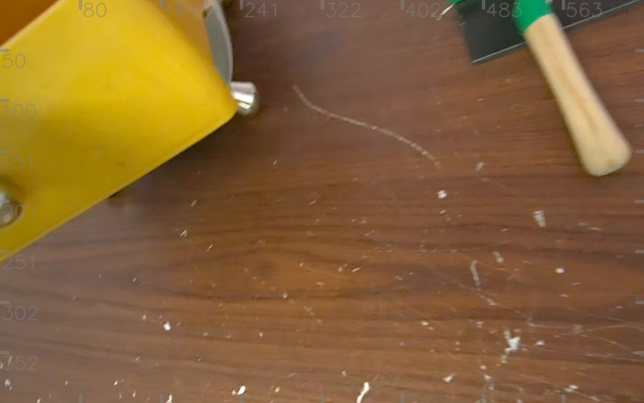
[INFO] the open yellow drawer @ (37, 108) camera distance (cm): 17.9
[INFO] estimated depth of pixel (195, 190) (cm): 35.2
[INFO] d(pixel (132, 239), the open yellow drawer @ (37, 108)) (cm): 19.9
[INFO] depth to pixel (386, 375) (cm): 24.1
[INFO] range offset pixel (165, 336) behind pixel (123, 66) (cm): 13.7
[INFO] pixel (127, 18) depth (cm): 16.5
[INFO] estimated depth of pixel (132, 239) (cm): 36.1
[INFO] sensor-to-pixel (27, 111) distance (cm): 17.9
